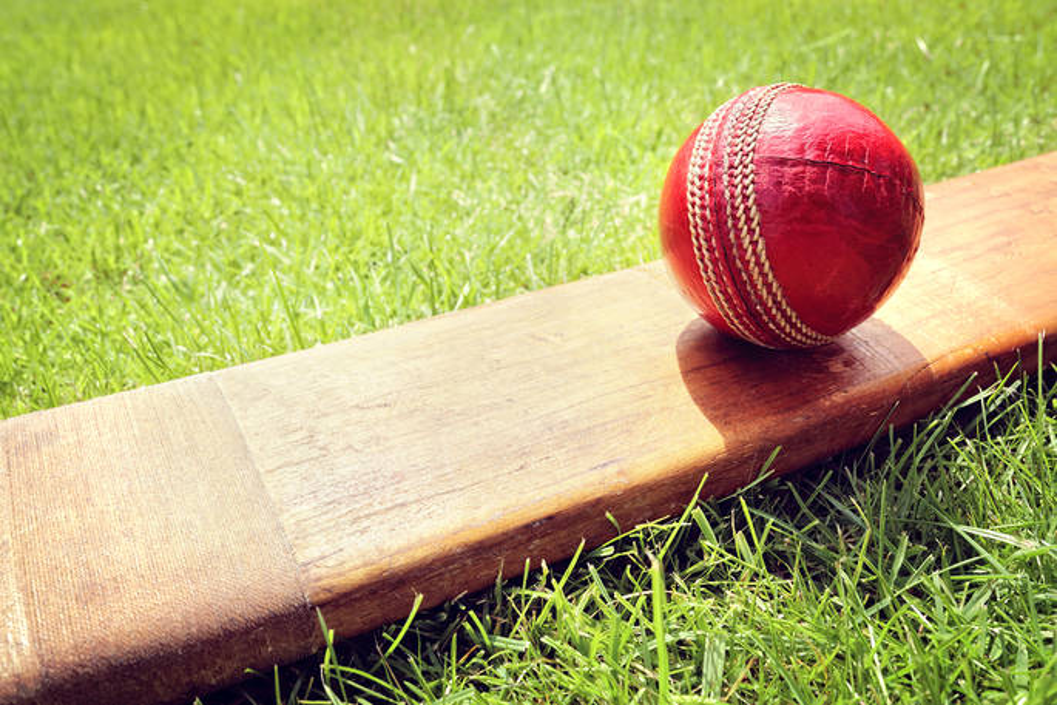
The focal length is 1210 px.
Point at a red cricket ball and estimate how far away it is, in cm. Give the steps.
Position in the image: (790, 216)
Edges: (695, 306), (886, 127)
Apparent span = sqrt((886 - 695)^2 + (306 - 127)^2) = 262 px
Physical span: about 7.1 cm
Depth = focal length * physical span / apparent span = 1210 * 7.1 / 262 = 32.8 cm
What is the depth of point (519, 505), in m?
0.317
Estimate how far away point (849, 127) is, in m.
0.325
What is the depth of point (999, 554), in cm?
31.9
